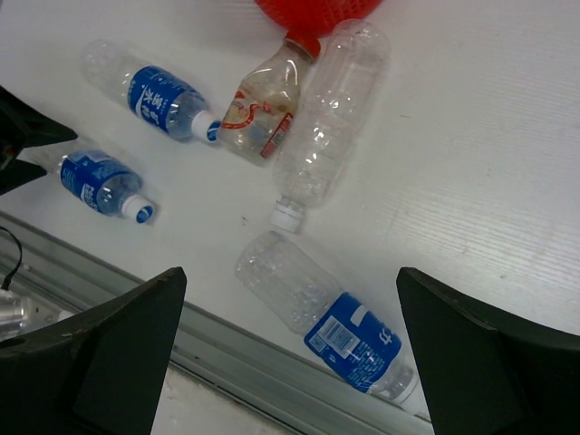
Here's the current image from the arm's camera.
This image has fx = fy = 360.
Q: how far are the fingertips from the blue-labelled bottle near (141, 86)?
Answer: Looks like 0.350 m.
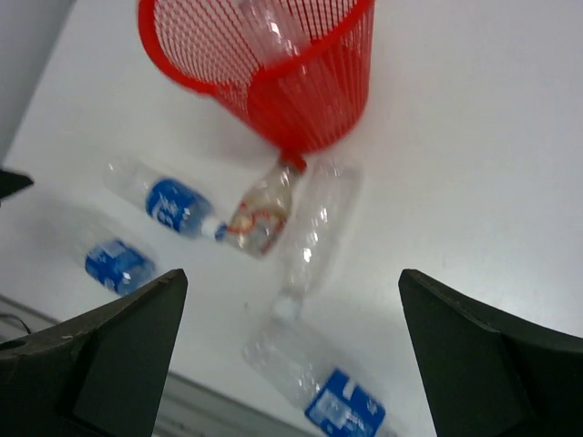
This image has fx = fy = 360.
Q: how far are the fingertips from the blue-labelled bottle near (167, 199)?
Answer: Looks like 0.374 m.
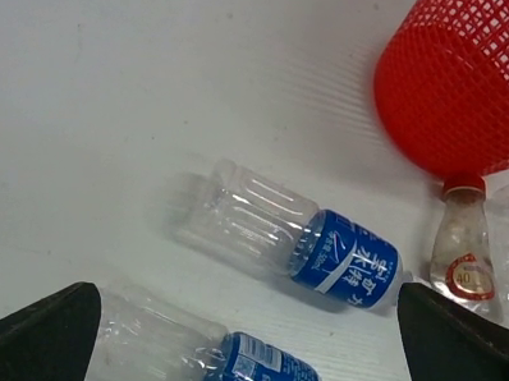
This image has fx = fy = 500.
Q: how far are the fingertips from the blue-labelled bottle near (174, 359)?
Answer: Looks like 0.242 m.
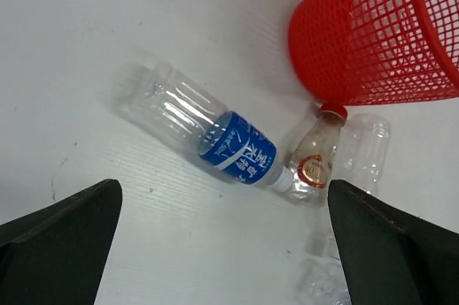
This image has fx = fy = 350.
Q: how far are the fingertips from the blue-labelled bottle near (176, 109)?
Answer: Looks like 0.265 m.
